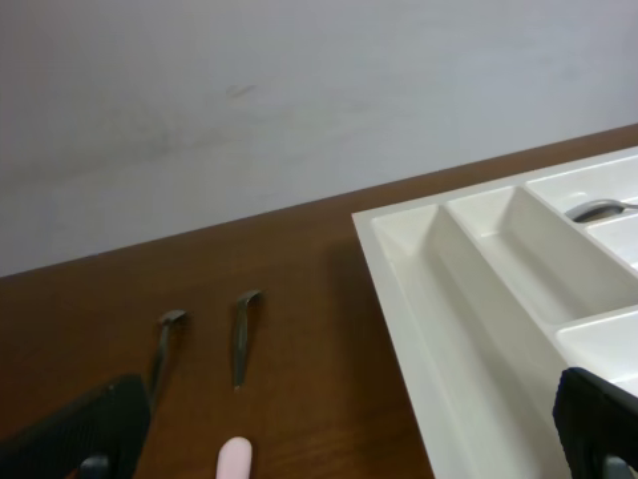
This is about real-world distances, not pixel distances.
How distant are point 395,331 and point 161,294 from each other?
300 millimetres

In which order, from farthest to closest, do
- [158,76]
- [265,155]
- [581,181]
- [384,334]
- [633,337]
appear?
[265,155]
[158,76]
[581,181]
[384,334]
[633,337]

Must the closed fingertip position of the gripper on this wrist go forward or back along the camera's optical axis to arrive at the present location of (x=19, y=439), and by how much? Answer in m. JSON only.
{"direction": "back", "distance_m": 0.027}

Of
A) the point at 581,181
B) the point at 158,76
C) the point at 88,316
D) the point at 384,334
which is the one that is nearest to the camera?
the point at 384,334

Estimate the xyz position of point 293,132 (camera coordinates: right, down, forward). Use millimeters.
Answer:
(-34, -144, 589)

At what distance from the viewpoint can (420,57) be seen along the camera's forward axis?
22.07 inches

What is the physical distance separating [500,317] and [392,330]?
0.280 feet

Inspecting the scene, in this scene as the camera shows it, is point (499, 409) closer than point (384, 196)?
Yes

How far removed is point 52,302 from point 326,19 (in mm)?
474

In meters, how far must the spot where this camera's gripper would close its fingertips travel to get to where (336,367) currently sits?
0.250

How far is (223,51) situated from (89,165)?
0.229 metres

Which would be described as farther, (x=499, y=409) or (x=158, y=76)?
(x=158, y=76)

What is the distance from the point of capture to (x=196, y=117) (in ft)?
1.868

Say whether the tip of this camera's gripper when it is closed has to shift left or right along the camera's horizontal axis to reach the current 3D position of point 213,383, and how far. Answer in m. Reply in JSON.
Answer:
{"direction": "left", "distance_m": 0.091}

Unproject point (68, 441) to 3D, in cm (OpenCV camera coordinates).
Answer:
(-4.1, 3.3, 7.4)

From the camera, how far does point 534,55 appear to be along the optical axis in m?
0.569

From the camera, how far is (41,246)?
0.622m

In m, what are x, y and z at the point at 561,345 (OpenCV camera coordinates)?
(0.143, 0.062, 0.242)

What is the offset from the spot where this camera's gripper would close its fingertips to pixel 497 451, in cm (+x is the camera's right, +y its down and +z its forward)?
(10.2, 9.6, 15.8)

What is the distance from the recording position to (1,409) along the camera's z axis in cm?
38.9

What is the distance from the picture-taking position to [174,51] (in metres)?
0.534

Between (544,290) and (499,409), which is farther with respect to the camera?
(544,290)

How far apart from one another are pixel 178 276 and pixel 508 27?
52.8 cm

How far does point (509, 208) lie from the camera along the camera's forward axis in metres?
0.434

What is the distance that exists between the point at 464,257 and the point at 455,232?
0.102ft

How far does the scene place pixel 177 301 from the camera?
1.555ft

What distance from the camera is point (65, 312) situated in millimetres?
509
